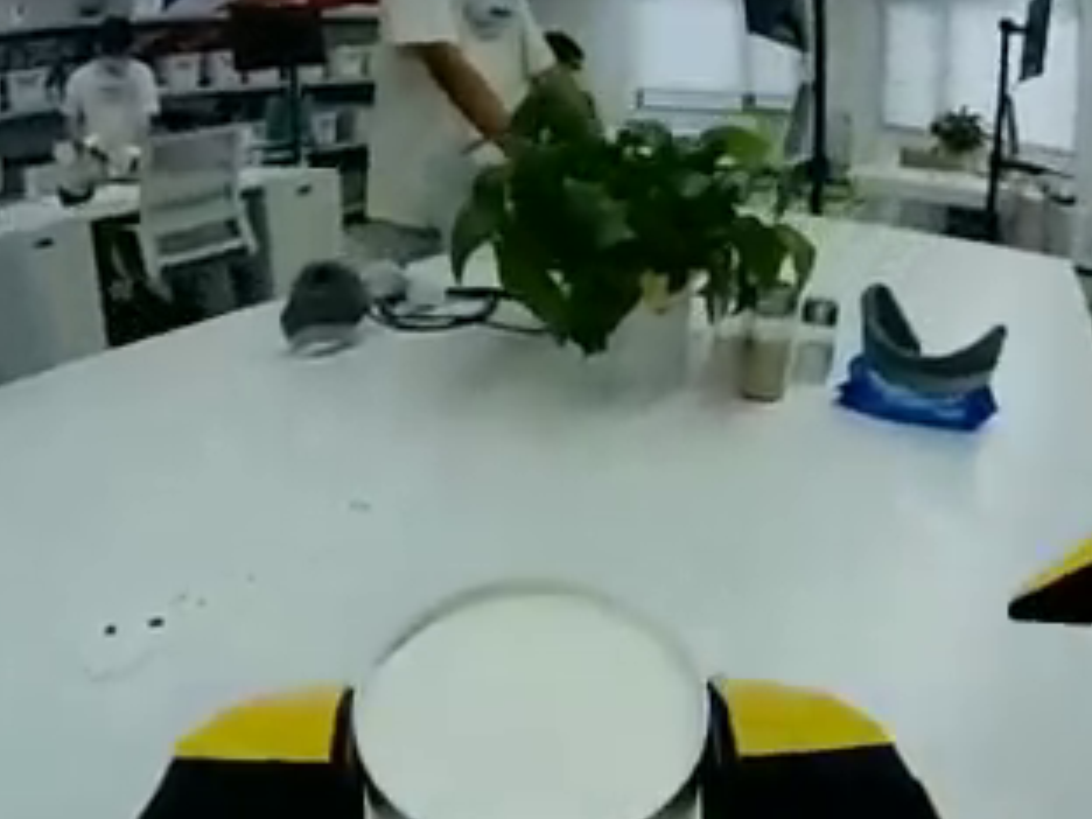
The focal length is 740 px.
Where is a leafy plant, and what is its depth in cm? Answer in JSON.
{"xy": [600, 222], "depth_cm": 68.9}
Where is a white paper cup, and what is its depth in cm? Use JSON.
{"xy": [530, 729], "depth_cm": 8.8}
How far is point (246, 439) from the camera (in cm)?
70.1
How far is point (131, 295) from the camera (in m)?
3.042
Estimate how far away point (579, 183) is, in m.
0.704
